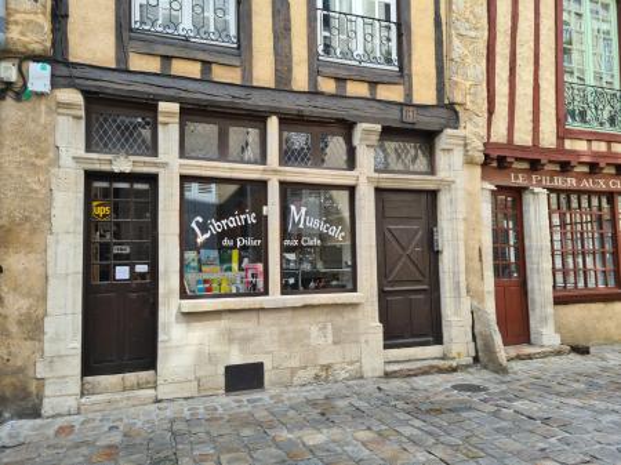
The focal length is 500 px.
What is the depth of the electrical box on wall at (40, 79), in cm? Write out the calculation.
Edges: (39, 62), (39, 93)
Actual span ≈ 29.7 cm
Apparent span = 93 − 62 = 31 px
Distance from the camera = focal length × actual span ÷ apparent span = 500 × 29.7 ÷ 31 = 479.0 cm
